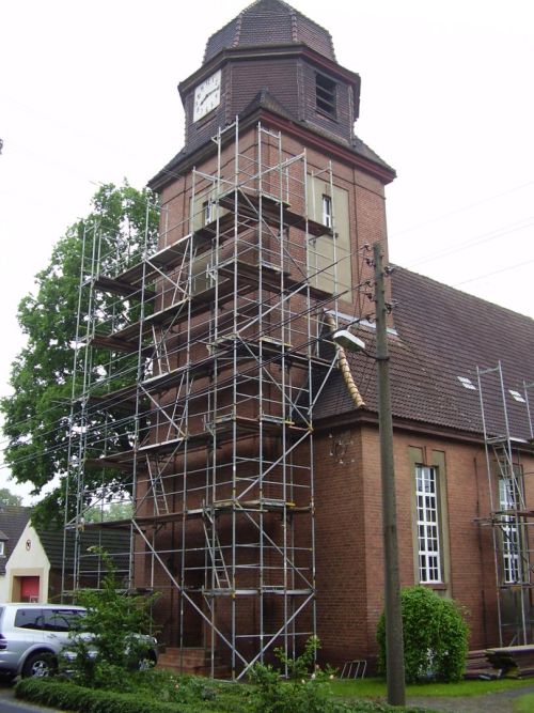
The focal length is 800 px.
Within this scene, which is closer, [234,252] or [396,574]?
[396,574]

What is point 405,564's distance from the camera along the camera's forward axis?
19.0m

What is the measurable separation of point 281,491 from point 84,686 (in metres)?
7.45

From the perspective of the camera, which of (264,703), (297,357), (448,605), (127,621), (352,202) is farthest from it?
(352,202)

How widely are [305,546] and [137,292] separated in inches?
399

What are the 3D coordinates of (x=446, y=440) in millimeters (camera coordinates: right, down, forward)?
(4783, 2242, 21203)

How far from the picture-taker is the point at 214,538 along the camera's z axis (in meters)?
17.5

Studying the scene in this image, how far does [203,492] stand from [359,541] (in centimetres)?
472

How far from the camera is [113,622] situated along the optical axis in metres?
13.7

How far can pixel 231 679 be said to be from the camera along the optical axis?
1723cm

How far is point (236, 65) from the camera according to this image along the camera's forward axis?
2541 cm

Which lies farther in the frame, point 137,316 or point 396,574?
point 137,316

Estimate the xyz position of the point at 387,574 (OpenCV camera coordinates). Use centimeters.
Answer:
(180, 327, 1196)

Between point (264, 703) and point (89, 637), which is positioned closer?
point (264, 703)

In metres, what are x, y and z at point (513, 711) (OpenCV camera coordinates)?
(4.03, 5.80, 13.05)

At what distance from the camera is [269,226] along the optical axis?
21703mm

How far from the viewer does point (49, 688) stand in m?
13.3

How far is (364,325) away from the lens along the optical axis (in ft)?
76.1

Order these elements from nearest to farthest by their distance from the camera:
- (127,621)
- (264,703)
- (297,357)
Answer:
(264,703) < (127,621) < (297,357)

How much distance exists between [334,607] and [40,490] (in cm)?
1280

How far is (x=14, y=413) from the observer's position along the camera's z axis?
27.8 metres

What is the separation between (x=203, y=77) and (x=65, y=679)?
1949 cm

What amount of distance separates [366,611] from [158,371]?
9.71 metres
